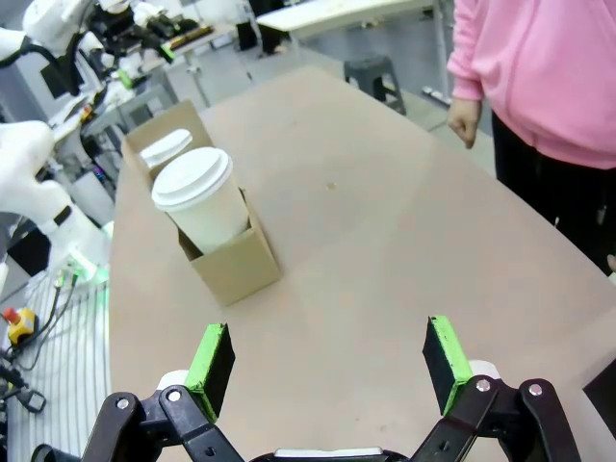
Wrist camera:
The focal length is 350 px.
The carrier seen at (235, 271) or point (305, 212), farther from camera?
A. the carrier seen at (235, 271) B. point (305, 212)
B
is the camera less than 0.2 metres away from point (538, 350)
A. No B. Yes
A
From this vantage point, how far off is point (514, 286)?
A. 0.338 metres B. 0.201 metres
A
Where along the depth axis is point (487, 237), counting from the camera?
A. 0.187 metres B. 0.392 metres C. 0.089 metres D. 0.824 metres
B
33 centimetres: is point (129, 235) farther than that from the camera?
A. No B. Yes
B
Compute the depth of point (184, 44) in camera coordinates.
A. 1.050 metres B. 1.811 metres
B
